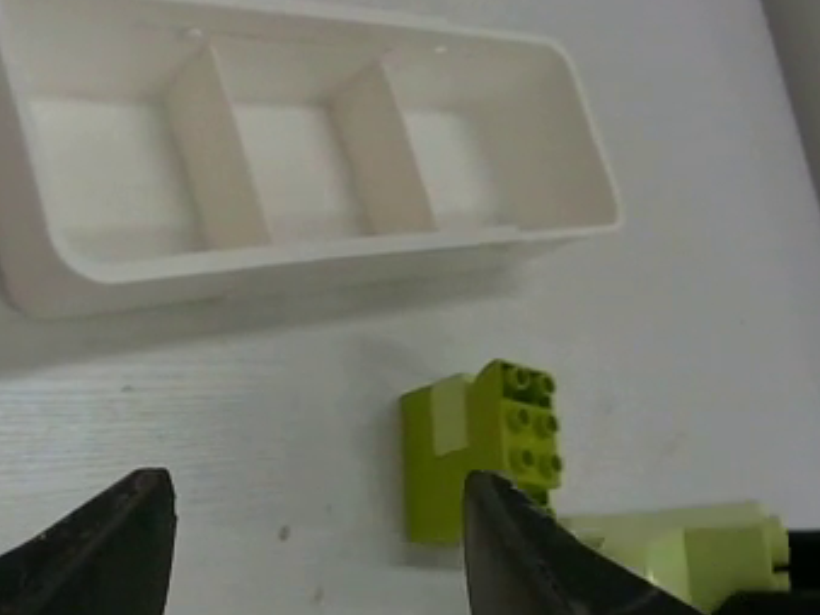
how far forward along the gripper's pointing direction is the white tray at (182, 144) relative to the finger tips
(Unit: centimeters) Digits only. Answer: 21.4
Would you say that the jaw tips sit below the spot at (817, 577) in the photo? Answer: no
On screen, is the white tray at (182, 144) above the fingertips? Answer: yes
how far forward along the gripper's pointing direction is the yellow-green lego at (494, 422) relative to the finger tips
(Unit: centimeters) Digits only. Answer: 13.4
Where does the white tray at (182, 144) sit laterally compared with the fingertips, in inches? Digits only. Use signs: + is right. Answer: -2.5
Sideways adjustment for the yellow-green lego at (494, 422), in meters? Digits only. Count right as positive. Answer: +0.054
